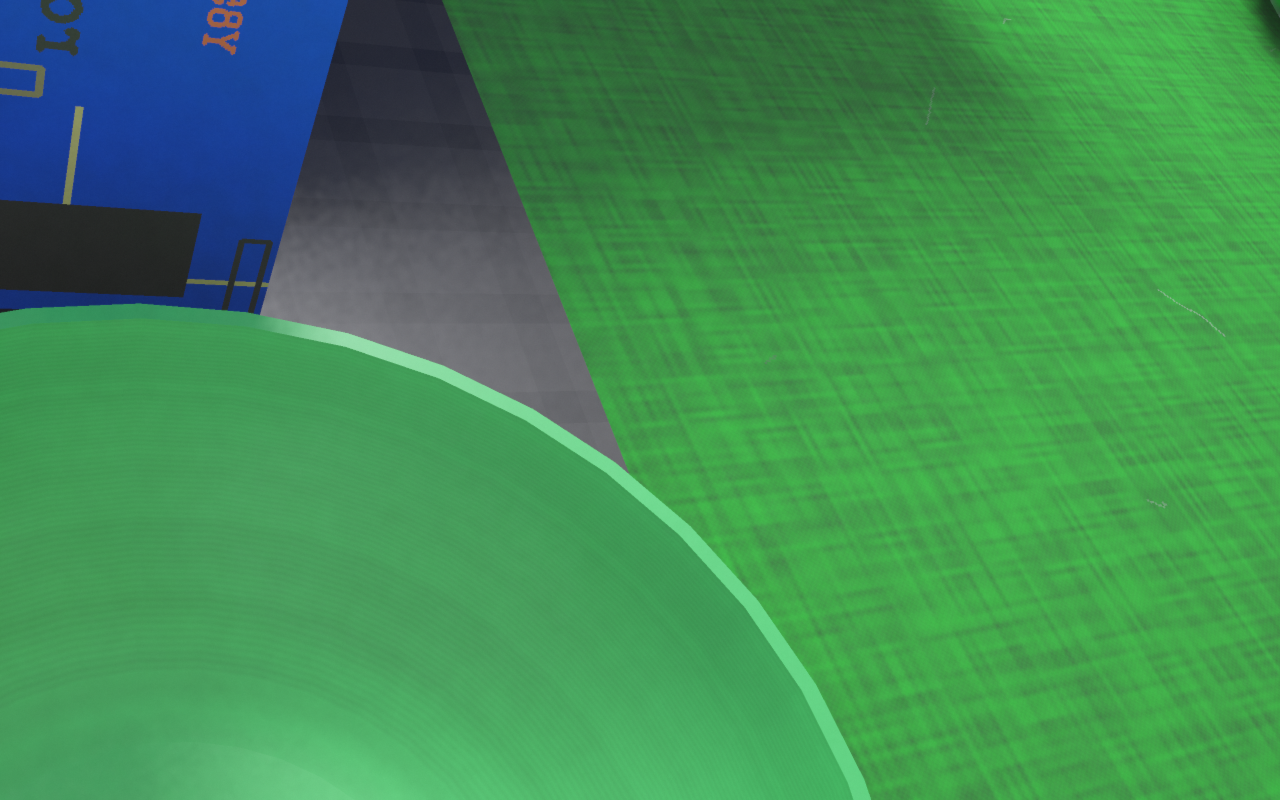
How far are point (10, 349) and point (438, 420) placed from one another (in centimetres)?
6.5

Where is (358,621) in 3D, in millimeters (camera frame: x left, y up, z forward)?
(46, -36, 241)

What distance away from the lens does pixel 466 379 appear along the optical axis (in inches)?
9.47

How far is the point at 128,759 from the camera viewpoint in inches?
8.70

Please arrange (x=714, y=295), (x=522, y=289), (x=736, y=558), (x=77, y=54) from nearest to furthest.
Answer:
(x=77, y=54) → (x=736, y=558) → (x=522, y=289) → (x=714, y=295)

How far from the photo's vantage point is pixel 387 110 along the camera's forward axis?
34.7 cm

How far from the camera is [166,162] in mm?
253

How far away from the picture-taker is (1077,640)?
1.051 ft

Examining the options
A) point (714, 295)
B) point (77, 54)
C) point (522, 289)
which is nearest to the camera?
point (77, 54)

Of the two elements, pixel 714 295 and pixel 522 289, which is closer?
pixel 522 289

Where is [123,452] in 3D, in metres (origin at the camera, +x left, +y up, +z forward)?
(0.080, -0.008, 0.229)

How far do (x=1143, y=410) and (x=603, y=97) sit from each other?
0.161 meters

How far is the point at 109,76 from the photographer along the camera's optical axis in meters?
0.236

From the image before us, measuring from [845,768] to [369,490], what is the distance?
8.7cm

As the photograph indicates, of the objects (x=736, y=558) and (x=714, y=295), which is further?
(x=714, y=295)

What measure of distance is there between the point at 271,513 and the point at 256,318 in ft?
0.104

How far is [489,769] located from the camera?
0.237 metres

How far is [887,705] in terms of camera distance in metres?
0.289

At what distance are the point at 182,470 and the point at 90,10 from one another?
0.072 metres

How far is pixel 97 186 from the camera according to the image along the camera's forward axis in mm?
253

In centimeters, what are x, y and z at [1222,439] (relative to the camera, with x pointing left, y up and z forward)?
(-15.3, -1.0, 38.9)
